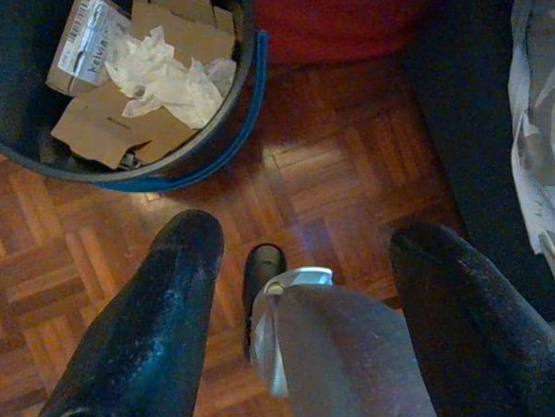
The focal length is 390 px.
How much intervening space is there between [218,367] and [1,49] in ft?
1.675

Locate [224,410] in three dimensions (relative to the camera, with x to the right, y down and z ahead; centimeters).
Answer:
(-8.8, 33.2, 62.1)

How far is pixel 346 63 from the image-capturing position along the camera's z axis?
0.614 metres

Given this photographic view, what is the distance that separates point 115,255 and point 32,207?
0.486 feet

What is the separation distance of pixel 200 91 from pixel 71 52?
0.139 meters

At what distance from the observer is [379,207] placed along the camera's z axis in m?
0.629

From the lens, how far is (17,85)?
38.6 centimetres

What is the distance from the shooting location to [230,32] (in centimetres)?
41.5

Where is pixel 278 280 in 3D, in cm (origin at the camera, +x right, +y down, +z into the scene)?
(0.0, 6.3, 33.2)

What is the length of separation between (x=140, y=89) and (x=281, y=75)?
264mm

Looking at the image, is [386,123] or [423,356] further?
[386,123]

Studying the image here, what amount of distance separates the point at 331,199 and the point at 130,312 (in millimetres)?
575

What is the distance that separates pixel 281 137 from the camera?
624 millimetres

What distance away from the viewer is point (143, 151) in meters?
0.411

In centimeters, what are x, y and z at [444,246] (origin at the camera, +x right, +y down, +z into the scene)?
(3.6, 0.8, 8.1)

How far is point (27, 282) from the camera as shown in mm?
606

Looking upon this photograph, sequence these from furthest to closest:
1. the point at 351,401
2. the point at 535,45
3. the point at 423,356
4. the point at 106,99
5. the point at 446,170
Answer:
the point at 446,170 > the point at 106,99 > the point at 535,45 > the point at 351,401 > the point at 423,356

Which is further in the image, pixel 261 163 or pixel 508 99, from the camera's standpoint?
pixel 261 163

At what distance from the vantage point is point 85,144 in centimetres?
39.2

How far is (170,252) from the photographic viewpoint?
73mm

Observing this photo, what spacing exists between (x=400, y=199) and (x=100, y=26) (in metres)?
0.486

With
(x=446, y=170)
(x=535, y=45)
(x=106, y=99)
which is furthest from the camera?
(x=446, y=170)

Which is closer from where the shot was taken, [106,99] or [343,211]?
[106,99]
